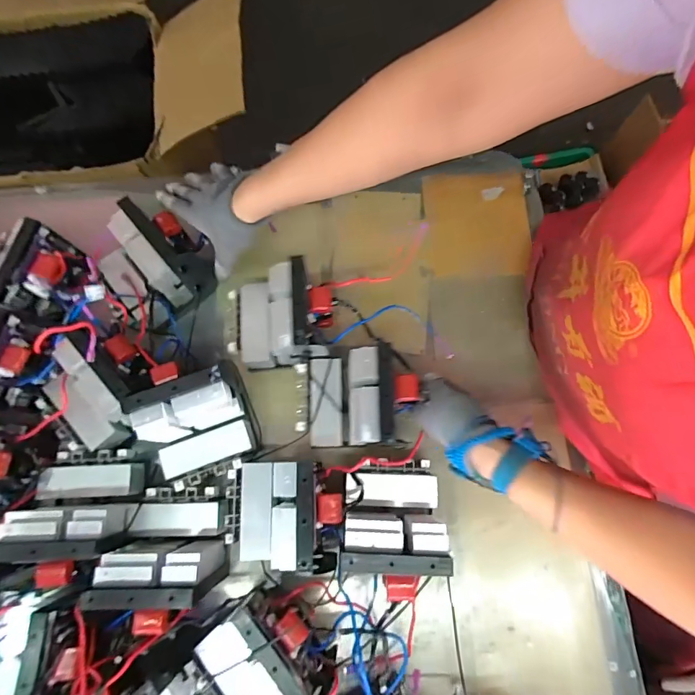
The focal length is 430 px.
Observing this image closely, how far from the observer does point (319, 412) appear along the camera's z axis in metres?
0.493

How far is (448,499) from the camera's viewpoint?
1.718 feet

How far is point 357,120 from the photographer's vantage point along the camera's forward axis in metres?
0.345

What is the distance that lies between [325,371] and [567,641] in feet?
1.342

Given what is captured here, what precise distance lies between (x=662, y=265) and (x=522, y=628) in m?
0.443

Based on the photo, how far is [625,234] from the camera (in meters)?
0.263

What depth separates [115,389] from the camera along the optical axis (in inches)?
17.52

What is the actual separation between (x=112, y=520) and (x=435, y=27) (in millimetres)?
2716

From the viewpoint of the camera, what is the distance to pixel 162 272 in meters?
0.498

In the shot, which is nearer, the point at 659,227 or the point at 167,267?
the point at 659,227

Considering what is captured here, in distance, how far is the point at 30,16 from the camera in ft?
3.331

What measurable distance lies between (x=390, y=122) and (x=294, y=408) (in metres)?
0.361

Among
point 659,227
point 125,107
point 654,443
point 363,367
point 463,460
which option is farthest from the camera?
point 125,107

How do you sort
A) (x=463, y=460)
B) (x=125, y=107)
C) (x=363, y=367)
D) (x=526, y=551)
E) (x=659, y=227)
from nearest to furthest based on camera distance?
(x=659, y=227) < (x=463, y=460) < (x=363, y=367) < (x=526, y=551) < (x=125, y=107)

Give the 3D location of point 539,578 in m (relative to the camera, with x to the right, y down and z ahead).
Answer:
(0.225, 0.271, 0.504)

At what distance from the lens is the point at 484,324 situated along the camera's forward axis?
0.575m

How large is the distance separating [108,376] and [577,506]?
459 mm

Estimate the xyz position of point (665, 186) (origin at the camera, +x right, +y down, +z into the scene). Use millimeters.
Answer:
(175, -89, 237)

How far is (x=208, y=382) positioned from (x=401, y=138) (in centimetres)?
29.6

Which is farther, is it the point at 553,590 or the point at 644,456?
the point at 553,590

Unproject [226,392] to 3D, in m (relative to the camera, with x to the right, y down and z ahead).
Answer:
(-0.131, 0.049, 0.463)

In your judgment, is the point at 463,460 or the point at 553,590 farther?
the point at 553,590

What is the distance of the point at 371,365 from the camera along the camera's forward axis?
45.5 centimetres
